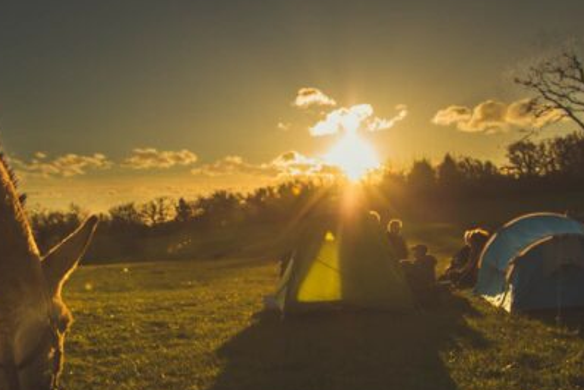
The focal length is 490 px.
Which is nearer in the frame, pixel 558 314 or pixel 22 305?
pixel 22 305

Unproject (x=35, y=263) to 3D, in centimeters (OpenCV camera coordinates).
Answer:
(-225, 60, 394)

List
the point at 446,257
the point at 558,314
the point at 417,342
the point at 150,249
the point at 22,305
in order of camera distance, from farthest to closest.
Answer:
the point at 150,249, the point at 446,257, the point at 558,314, the point at 417,342, the point at 22,305

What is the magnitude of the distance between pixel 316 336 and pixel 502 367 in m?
3.14

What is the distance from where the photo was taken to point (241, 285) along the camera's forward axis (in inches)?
877

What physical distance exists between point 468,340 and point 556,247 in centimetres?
349

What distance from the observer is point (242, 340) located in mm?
9403

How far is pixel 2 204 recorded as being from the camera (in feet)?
12.4

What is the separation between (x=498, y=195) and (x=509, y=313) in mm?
63269

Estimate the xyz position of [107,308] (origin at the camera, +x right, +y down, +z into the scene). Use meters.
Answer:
(-5.91, 3.66, 14.65)

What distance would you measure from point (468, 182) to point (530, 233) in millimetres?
64910

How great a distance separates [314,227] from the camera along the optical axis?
1123cm

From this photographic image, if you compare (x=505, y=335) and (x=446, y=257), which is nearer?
(x=505, y=335)

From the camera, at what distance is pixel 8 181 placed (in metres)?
3.90

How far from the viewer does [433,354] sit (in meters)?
8.31

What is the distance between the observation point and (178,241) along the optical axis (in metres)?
71.1

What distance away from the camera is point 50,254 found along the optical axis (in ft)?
13.7

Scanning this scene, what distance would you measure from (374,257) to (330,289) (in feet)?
4.20

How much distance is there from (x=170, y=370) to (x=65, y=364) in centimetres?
196

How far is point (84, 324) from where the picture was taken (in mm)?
11721

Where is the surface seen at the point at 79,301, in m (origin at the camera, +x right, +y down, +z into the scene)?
(-8.29, 4.18, 17.71)

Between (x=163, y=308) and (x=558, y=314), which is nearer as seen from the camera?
(x=558, y=314)

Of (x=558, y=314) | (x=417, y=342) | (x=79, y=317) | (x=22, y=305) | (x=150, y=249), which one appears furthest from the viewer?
(x=150, y=249)
